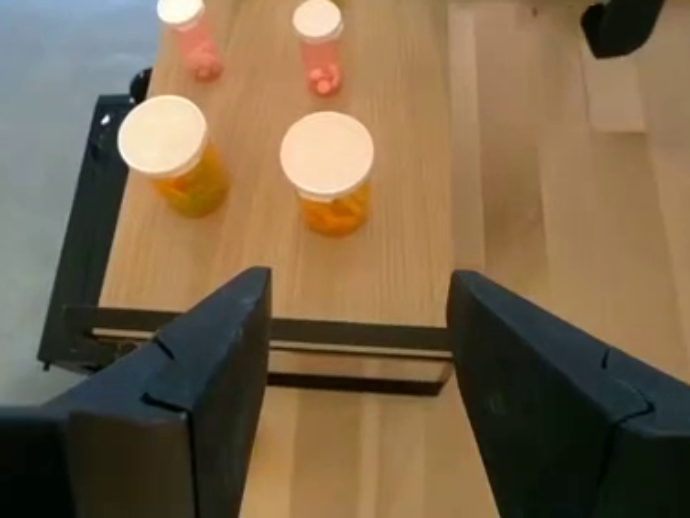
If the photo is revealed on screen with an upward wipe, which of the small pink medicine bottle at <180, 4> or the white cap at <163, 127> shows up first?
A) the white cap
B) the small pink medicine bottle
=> A) the white cap
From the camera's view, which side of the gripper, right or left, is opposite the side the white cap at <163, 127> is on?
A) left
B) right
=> B) right
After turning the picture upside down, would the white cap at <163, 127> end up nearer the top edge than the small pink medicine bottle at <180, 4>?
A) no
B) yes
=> B) yes
